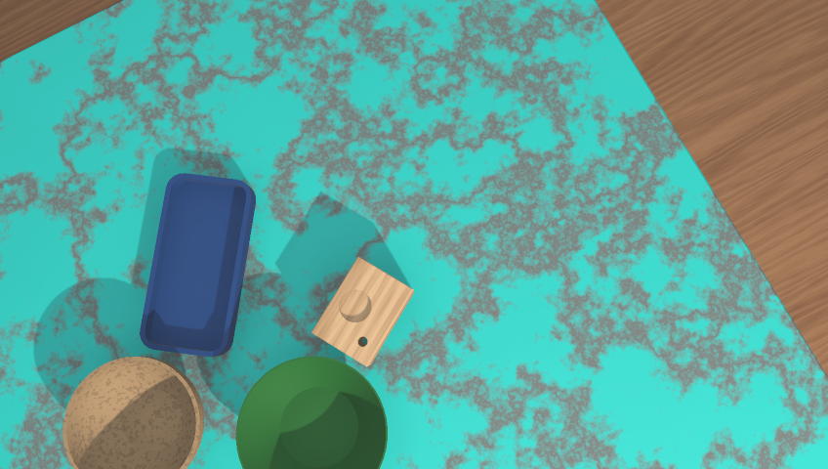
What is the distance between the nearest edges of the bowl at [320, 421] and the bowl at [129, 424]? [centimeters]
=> 2.5
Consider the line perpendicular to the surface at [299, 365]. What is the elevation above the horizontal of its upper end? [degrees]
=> 30
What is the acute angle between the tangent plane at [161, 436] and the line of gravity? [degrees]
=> 90
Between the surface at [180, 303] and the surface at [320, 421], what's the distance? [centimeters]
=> 13.3
